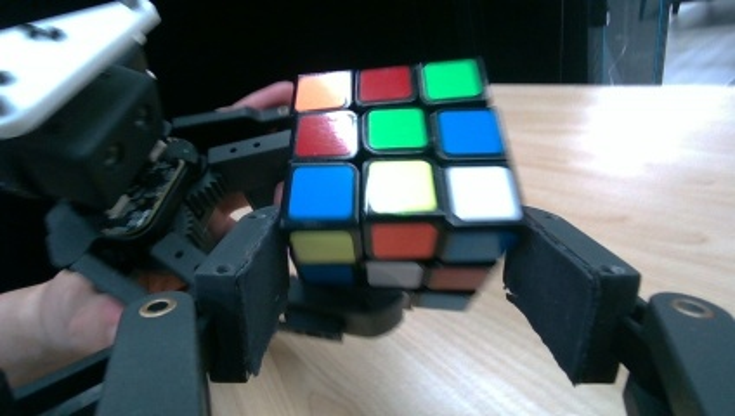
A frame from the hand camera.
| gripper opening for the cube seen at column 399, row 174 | 0.055 m |
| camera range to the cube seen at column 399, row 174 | 0.099 m |
